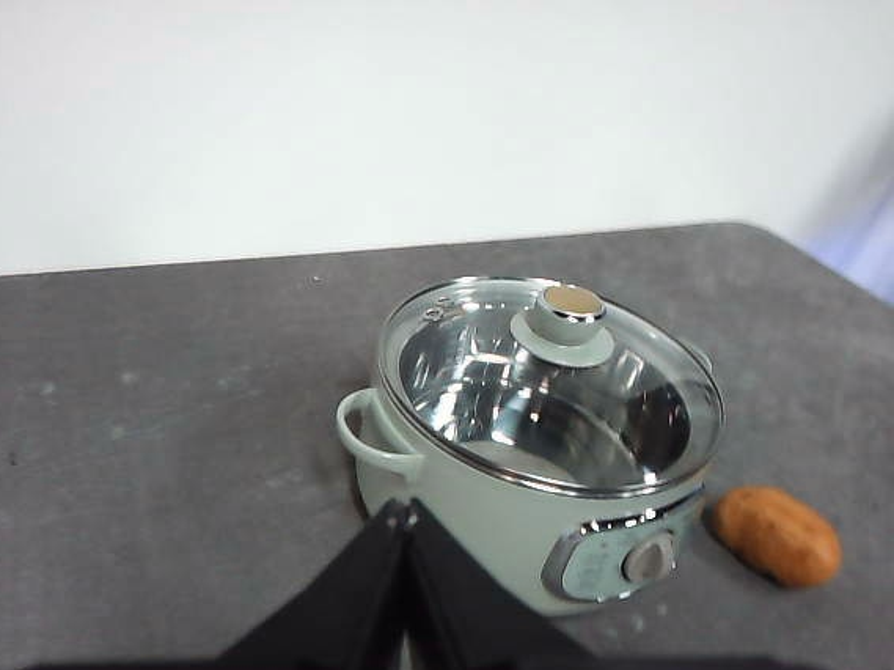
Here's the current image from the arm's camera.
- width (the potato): 6 centimeters
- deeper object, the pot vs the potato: the potato
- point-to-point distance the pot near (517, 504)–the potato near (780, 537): 26 centimeters
